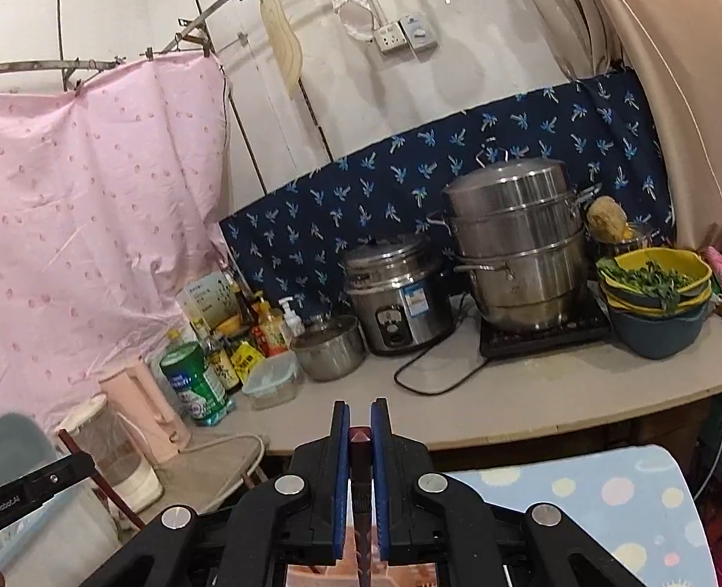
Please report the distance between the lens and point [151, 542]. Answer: 4.7 centimeters
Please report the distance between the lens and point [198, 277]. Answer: 119.5 centimeters
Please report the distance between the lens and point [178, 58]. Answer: 97.4 centimeters
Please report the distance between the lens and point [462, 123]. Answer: 89.6 centimeters
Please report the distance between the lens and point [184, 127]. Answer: 106.2 centimeters
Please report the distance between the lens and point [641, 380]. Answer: 47.2 centimeters
